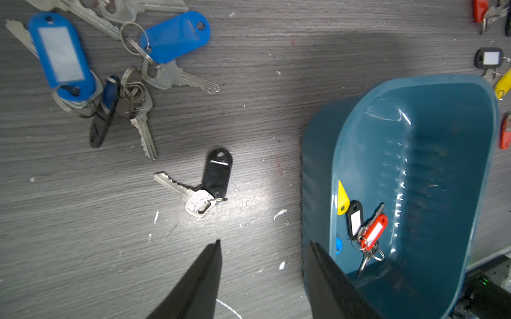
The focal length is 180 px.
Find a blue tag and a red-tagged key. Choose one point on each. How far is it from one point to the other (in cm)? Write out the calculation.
Blue tag: at (181, 33), depth ≈ 12.5 cm
Red-tagged key: at (371, 235), depth ≈ 21.7 cm
Offset in the image plane ≈ 25.7 cm
Depth offset = 21.7 - 12.5 = 9.2 cm
Total distance = √(offset in the image plane² + depth offset²) = √(25.7² + 9.2²) = 27.3 cm
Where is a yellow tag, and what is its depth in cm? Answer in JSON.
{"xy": [343, 201], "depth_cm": 19.6}
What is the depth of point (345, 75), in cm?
17.2
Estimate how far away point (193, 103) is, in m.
0.140
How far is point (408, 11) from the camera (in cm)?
17.8
